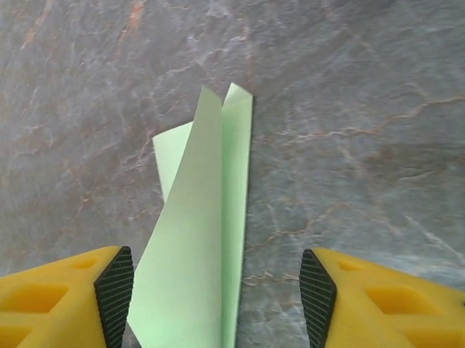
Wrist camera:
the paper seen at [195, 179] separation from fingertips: 6 centimeters.
